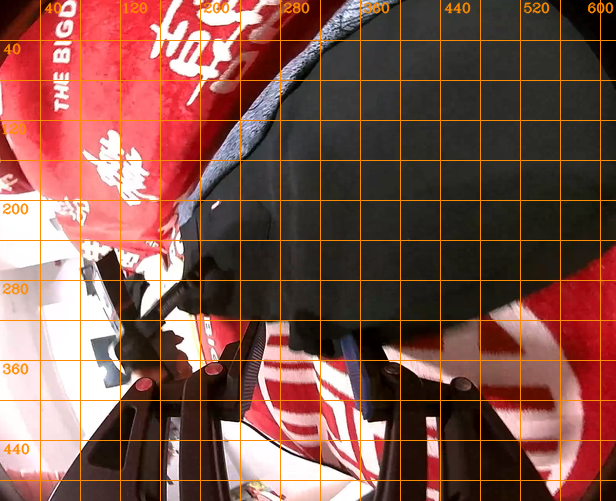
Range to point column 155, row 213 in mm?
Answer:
523
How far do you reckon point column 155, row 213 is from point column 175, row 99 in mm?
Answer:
366
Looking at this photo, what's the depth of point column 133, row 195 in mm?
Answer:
437
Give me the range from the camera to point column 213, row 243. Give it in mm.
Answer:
252
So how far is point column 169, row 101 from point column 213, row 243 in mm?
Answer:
219
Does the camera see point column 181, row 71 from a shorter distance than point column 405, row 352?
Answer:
no
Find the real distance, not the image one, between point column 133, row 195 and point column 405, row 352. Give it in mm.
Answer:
587
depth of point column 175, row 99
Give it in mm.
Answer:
245
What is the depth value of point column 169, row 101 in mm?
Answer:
246
